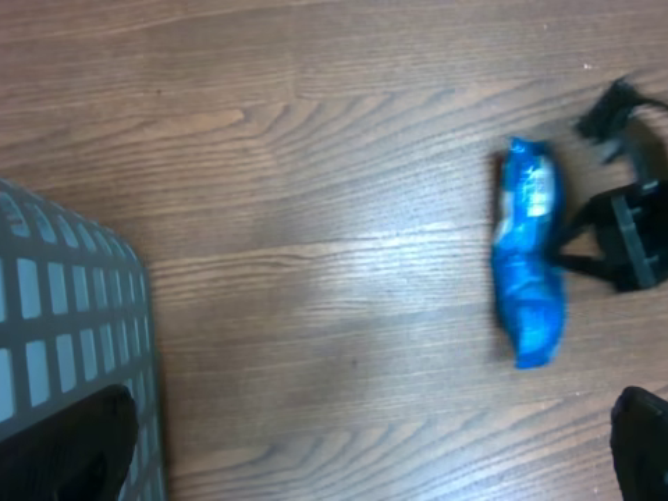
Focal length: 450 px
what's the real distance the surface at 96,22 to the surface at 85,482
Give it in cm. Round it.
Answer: 43 cm.
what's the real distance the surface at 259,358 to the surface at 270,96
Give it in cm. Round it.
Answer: 23 cm.
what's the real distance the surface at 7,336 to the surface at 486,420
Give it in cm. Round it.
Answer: 34 cm.
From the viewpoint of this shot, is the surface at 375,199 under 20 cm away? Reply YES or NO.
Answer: NO.
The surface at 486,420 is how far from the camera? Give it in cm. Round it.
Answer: 38 cm.
